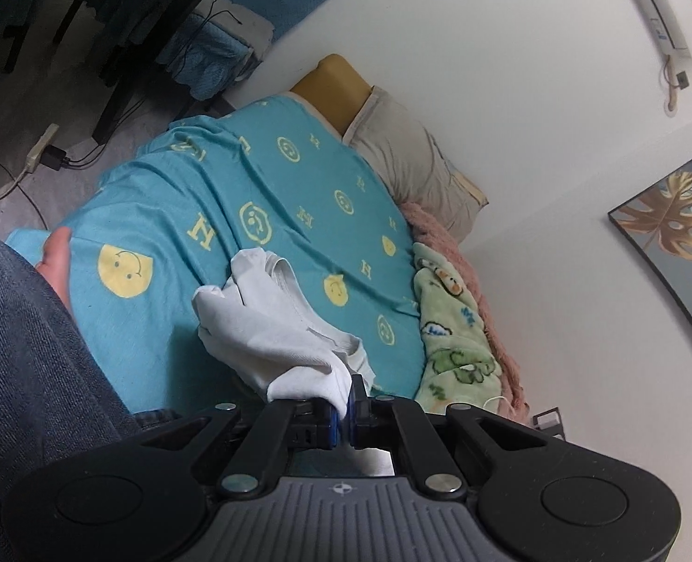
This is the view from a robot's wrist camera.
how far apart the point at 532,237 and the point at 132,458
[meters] It's about 1.622 m.
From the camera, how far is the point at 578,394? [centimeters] Looks like 82.4 cm.
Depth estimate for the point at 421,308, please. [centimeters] The camera is 94.4 cm from the point at 421,308.
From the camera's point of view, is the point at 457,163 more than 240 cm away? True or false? False.
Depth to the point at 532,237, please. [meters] 1.397 m from the camera.
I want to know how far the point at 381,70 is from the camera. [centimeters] That's 119.1 cm.
